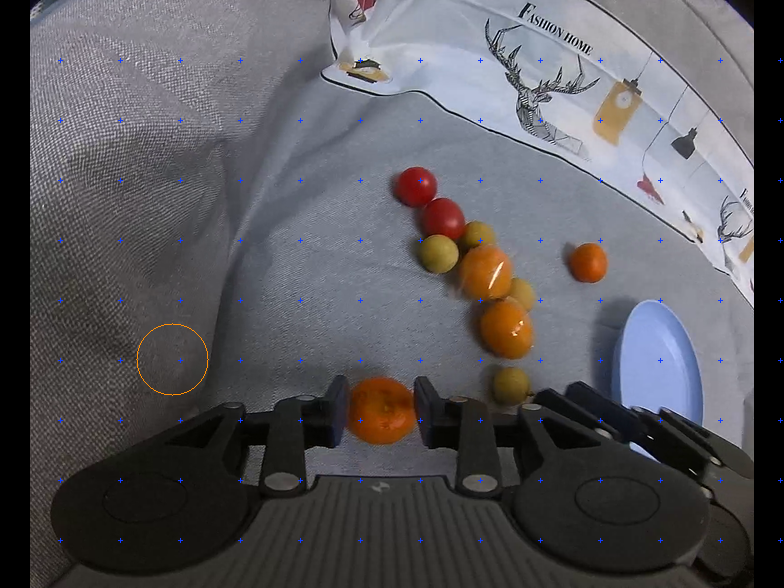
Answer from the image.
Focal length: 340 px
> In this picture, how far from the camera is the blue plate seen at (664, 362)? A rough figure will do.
about 0.29 m
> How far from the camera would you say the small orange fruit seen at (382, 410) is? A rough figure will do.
about 0.15 m
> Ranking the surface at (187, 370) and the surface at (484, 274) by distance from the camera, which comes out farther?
the surface at (484, 274)
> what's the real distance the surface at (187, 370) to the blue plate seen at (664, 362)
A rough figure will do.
about 0.44 m
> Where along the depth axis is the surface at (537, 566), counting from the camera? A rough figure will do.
about 0.04 m
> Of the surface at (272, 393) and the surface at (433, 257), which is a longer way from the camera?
the surface at (433, 257)
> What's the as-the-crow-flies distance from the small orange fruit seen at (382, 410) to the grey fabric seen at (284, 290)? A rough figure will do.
about 0.11 m
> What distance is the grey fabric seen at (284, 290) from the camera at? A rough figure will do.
about 0.21 m
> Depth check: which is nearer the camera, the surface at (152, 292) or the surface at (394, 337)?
the surface at (152, 292)
